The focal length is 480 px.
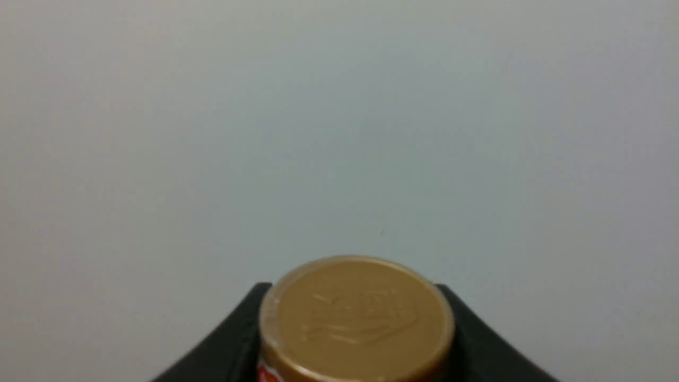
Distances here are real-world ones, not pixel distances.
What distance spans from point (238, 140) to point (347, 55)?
0.105m

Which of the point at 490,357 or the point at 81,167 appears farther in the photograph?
the point at 81,167

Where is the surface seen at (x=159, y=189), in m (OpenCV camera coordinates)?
(-0.144, -0.006, 0.382)

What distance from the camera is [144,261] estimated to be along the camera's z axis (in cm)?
40.7

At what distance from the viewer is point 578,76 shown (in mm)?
352

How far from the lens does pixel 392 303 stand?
9.6 cm

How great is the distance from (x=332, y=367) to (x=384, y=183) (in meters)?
0.311

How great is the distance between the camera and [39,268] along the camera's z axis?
1.323 ft

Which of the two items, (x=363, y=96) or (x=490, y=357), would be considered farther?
(x=363, y=96)

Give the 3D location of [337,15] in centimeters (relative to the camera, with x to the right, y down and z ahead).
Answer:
(-0.3, -12.8, 33.8)

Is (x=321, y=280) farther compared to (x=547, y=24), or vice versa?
(x=547, y=24)

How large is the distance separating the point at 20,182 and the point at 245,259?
0.599 ft

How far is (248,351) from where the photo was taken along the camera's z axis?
8.3 cm

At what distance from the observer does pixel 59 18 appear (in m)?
0.327

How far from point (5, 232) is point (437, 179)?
0.352 meters

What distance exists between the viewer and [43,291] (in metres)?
0.412

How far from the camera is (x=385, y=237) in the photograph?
0.402m

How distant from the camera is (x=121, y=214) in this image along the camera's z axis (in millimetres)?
389

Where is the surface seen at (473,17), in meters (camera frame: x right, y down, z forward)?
(0.094, -0.128, 0.344)

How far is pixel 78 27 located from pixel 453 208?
0.304 metres

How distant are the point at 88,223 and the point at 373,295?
360mm
